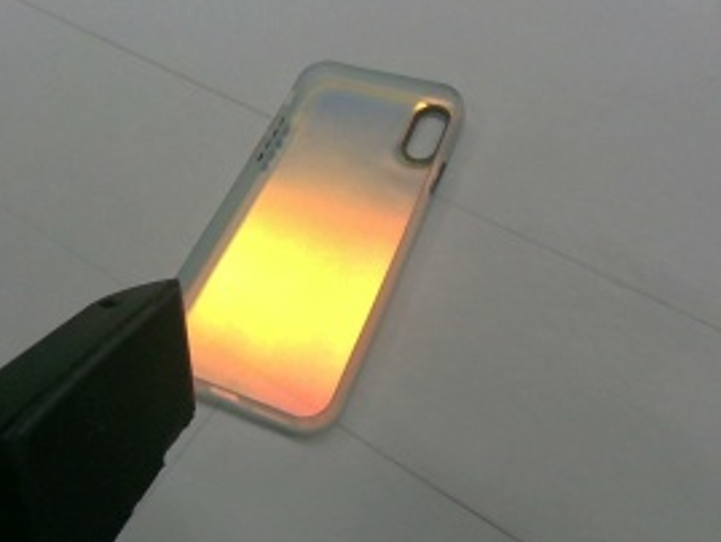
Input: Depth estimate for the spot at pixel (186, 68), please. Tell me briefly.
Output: About 281 millimeters from the camera.
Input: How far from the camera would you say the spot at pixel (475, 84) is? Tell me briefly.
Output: Approximately 252 millimeters.
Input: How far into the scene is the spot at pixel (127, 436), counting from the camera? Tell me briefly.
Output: Close to 76 millimeters.
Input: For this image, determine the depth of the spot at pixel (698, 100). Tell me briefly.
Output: About 231 millimeters from the camera.
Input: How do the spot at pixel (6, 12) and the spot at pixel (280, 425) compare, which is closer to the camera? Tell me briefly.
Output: The spot at pixel (280, 425), I think.
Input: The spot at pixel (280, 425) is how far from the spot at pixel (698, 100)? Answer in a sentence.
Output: That's roughly 211 millimeters.
